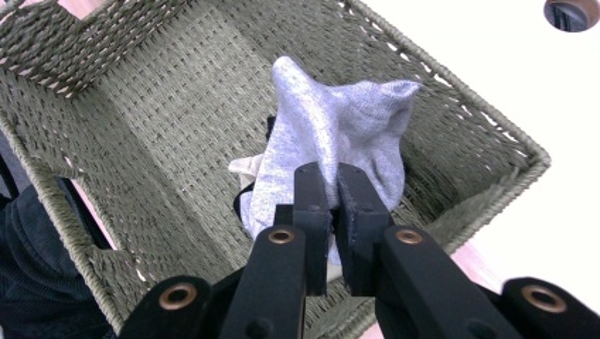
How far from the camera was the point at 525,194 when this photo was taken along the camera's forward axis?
0.274 meters

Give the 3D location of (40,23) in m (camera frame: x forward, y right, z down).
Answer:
(0.283, -0.240, -0.135)

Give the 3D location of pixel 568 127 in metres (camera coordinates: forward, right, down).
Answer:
(0.280, 0.247, -0.038)

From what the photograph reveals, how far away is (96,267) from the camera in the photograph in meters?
0.206

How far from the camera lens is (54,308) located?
1.111 ft

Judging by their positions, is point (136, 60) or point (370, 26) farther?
point (136, 60)

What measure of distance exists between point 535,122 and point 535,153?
0.151 metres

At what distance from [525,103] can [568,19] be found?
0.100 m

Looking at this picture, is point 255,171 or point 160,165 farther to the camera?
point 160,165

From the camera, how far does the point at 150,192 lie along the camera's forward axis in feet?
1.070

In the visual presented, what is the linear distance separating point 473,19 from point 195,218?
35.3 cm

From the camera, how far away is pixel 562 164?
274 millimetres

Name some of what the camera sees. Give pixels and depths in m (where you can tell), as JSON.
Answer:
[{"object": "grey sock", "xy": [333, 133]}, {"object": "basket", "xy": [142, 106], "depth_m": 0.351}]

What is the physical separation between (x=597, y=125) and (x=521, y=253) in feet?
0.453

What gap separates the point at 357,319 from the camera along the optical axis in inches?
6.74

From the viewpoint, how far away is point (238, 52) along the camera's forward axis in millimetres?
347

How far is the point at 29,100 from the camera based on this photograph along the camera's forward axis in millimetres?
287

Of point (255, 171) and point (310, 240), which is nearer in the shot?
point (310, 240)
